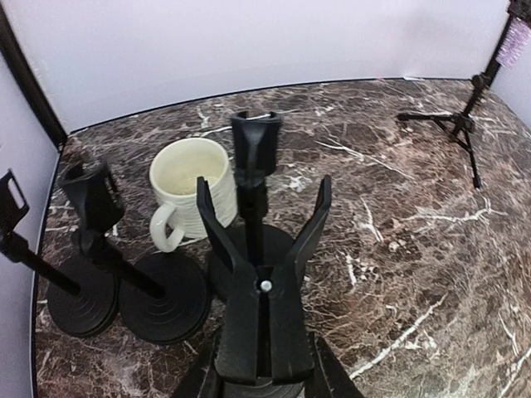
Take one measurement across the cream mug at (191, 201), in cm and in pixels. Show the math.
True size ≈ 12.1 cm
Opposite edges: (186, 138), (195, 237)
Size in pixels = √((195 - 186)² + (237 - 138)²) = 99 px
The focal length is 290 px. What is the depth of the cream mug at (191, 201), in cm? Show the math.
Distance = focal length · true size / size in pixels = 290 · 12.1 / 99 = 35.4 cm
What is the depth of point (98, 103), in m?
0.493
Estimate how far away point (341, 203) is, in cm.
37.9
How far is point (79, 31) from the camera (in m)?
0.365
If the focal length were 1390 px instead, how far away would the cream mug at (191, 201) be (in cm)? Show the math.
Distance = focal length · true size / size in pixels = 1390 · 12.1 / 99 = 169.9 cm
